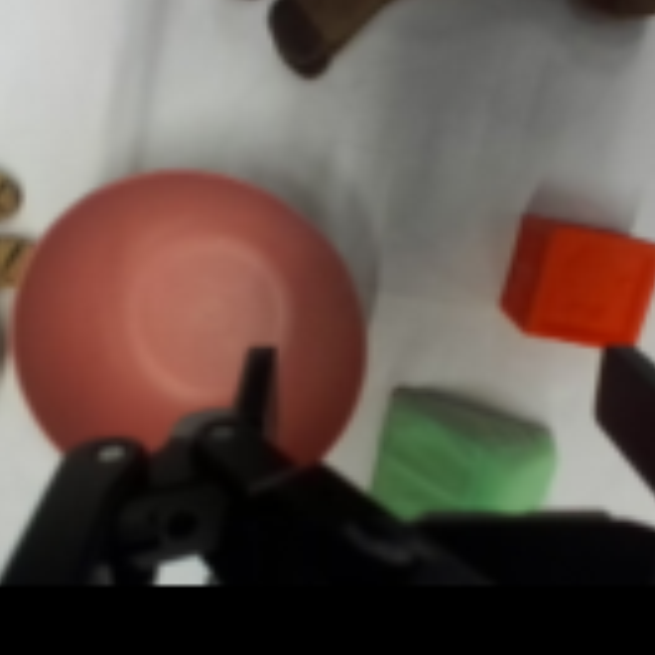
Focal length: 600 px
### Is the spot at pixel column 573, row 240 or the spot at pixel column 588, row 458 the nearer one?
The spot at pixel column 573, row 240.

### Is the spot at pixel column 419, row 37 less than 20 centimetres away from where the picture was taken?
Nope.

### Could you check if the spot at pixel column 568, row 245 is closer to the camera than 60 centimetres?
Yep.

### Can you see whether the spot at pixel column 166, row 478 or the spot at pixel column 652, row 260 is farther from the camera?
The spot at pixel column 652, row 260.

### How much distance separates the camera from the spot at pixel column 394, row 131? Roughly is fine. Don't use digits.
Thirty-two centimetres.

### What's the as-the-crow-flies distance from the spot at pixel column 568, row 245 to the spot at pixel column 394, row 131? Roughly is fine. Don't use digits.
Eleven centimetres.

